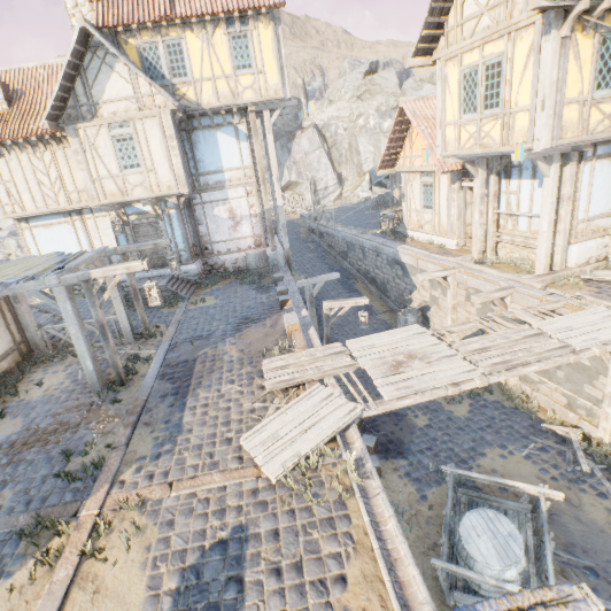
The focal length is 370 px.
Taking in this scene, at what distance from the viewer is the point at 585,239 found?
11.7 meters

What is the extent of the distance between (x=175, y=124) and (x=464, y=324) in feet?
41.3

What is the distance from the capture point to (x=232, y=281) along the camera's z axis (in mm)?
16059

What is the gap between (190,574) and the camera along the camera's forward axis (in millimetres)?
4649

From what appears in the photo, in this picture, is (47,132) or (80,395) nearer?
(80,395)

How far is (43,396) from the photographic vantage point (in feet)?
29.7

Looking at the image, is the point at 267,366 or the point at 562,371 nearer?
the point at 267,366

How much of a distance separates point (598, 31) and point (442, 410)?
34.7 ft

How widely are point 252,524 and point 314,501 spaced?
3.03 feet

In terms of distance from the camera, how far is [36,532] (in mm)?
5391

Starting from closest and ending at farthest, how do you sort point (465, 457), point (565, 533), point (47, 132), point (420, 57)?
point (565, 533) < point (465, 457) < point (420, 57) < point (47, 132)

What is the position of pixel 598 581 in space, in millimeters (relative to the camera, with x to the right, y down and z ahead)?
(5338, 5026, 7047)

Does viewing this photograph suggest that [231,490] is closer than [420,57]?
Yes

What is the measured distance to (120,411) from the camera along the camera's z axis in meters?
8.06

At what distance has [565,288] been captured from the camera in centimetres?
1104

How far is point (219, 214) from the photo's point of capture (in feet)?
53.2

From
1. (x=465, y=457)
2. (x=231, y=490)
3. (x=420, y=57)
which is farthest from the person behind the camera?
(x=420, y=57)

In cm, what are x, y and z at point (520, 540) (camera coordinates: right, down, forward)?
(338, 369, 603)

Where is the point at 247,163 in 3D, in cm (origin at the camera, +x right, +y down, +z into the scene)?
(-252, -615, 1565)

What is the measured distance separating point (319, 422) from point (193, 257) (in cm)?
1140

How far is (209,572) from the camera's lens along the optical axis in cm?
465

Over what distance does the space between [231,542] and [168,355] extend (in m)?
6.29

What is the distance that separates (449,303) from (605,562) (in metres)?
8.34
